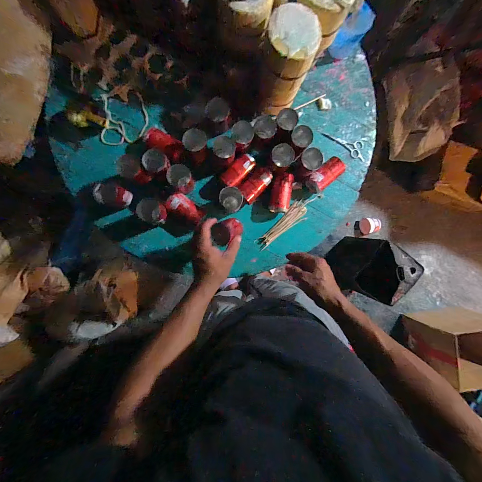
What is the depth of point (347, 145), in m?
0.68
